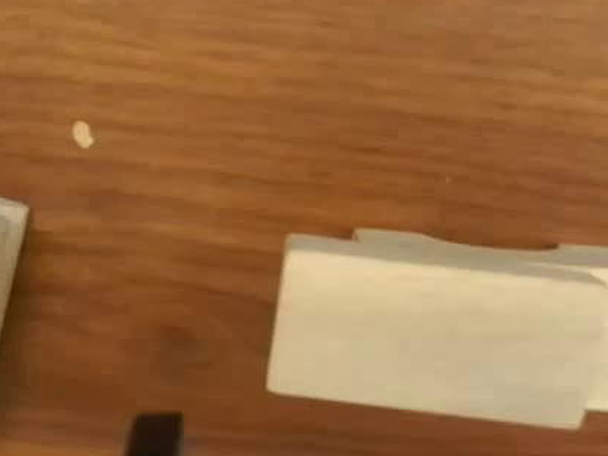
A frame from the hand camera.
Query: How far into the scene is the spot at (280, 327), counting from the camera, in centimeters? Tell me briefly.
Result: About 19.9 centimeters.
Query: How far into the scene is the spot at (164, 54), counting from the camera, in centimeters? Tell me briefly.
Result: About 23.9 centimeters.
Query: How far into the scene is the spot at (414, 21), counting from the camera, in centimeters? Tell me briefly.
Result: About 23.8 centimeters.
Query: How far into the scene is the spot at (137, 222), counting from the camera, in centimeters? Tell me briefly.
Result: About 24.6 centimeters.
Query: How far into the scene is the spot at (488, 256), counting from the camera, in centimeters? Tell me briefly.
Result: About 21.9 centimeters.
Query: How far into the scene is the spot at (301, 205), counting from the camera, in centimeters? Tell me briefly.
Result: About 24.5 centimeters.
